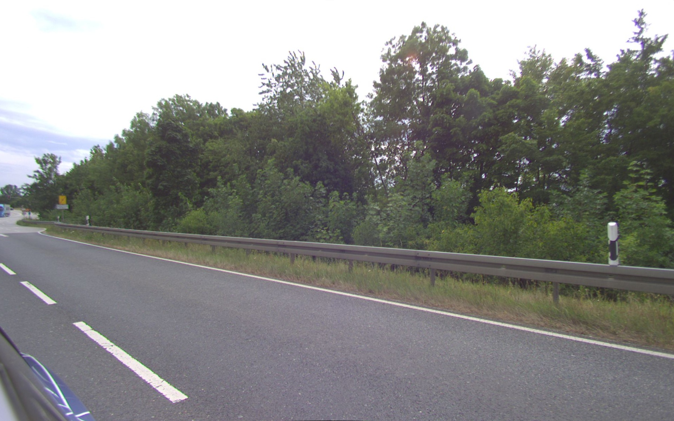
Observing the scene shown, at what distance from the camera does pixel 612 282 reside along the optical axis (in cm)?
455

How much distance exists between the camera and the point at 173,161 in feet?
61.9

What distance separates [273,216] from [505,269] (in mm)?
9039

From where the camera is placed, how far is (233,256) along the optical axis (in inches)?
416

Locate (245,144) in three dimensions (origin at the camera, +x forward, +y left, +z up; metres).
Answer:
(22.79, 5.64, 4.11)

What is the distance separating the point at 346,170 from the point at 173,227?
9299 millimetres

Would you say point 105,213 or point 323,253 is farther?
point 105,213

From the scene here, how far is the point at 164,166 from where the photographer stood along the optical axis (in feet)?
60.8

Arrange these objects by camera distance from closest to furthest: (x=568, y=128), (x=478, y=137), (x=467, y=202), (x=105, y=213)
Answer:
(x=467, y=202) < (x=568, y=128) < (x=478, y=137) < (x=105, y=213)

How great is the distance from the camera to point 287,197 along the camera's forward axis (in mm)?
12964

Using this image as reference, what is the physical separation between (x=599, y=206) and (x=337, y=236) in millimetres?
6791

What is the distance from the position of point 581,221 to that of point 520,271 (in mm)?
3218

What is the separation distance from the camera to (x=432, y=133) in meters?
14.7

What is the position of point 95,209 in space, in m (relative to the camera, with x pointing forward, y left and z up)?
(28.65, 19.31, -0.06)

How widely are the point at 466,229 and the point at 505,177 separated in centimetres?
559

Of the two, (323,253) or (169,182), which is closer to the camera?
(323,253)

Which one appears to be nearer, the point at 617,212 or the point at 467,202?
the point at 617,212

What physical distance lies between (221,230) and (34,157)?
59.6 metres

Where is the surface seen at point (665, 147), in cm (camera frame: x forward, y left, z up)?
(1140, -1086, 194)

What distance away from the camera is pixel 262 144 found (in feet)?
77.2

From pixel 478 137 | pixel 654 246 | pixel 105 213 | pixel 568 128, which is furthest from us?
pixel 105 213

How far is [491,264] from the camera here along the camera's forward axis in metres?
5.57

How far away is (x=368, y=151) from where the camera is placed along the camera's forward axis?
18740 mm
